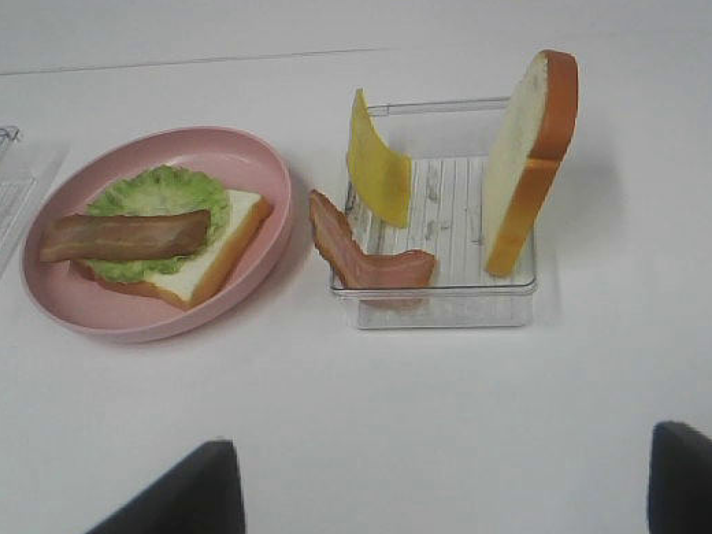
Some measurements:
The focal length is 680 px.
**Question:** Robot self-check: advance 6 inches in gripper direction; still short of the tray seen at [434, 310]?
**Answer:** yes

